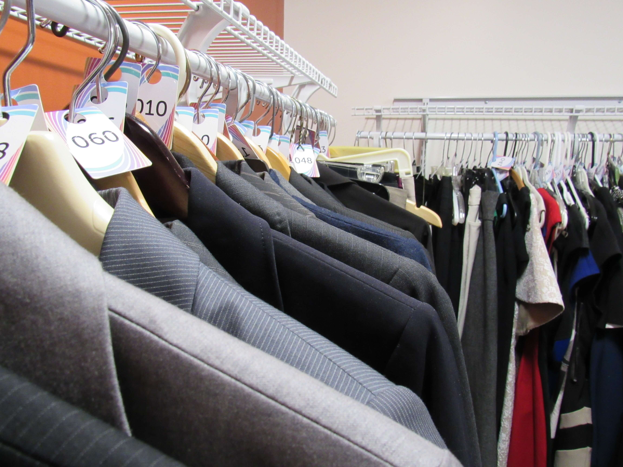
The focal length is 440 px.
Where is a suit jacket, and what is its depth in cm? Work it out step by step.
Location: (242, 310)
Edges: (109, 228), (443, 445)
Size in pixels = sqrt((443 - 109)**2 + (445 - 228)**2) = 398 px
Real size ~ 29.6 cm
Depth = focal length * real size / size in pixels = 440 * 29.6 / 398 = 32.7 cm
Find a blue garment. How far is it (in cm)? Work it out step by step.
Location: (366, 230)
Edges: (268, 172), (429, 261)
Size in pixels = sqrt((429 - 268)**2 + (261 - 172)**2) = 184 px
Real size ~ 23.7 cm
Depth = focal length * real size / size in pixels = 440 * 23.7 / 184 = 56.7 cm
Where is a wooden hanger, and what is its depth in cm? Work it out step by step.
Location: (60, 190)
Edges: (25, 142), (100, 248)
Size in pixels = sqrt((100 - 25)**2 + (248 - 142)**2) = 130 px
Real size ~ 10.5 cm
Depth = focal length * real size / size in pixels = 440 * 10.5 / 130 = 35.5 cm
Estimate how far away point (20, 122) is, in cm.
35.4
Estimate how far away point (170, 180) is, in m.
0.495
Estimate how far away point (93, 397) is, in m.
0.240
